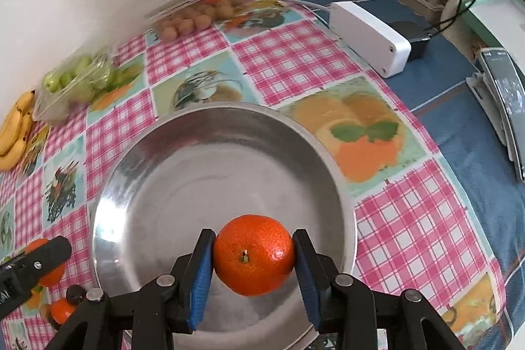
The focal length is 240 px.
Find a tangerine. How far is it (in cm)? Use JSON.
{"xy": [253, 248], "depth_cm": 10.0}
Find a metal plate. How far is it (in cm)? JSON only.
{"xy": [210, 164], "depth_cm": 22.9}
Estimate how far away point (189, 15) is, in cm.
30.3
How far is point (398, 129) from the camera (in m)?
0.20
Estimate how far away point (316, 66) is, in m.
0.25
